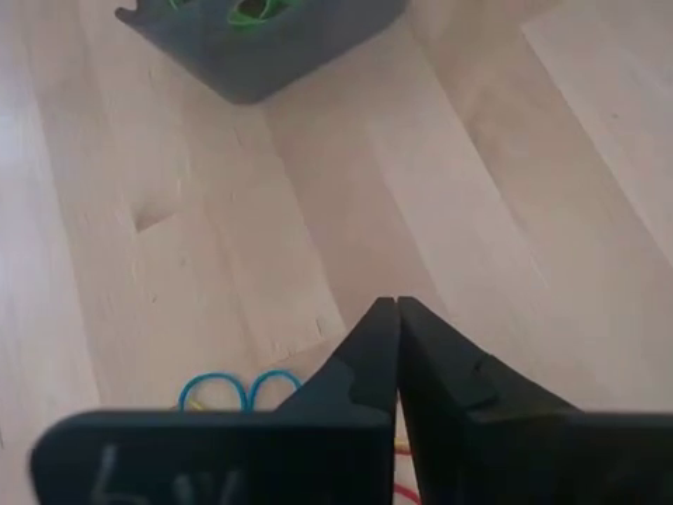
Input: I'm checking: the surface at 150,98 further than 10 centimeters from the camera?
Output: yes
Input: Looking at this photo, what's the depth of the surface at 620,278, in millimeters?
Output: That's 192 millimeters.
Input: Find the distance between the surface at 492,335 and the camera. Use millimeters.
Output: Estimated at 201 millimeters.
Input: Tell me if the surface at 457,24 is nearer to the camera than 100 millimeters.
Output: no
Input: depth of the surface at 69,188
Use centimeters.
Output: I'd say 28.3 centimeters.
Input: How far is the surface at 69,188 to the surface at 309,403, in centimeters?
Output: I get 28.1 centimeters.
